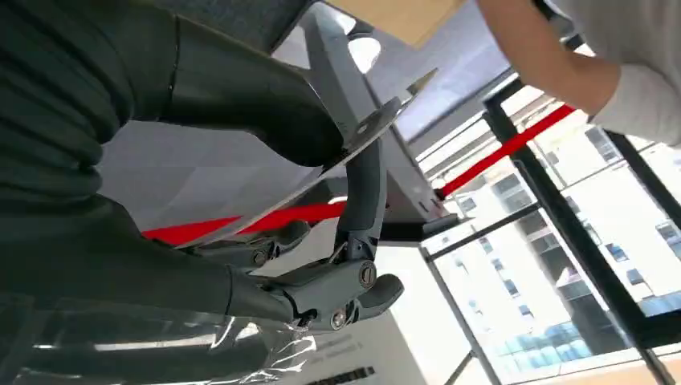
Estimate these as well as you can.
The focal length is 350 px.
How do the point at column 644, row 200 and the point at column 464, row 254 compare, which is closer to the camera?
the point at column 644, row 200
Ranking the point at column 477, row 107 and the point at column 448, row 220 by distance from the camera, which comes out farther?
the point at column 477, row 107
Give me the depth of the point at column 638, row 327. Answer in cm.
roughly 282 centimetres
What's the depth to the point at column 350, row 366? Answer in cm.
roughly 347 centimetres
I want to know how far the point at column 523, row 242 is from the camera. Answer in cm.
roughly 353 centimetres
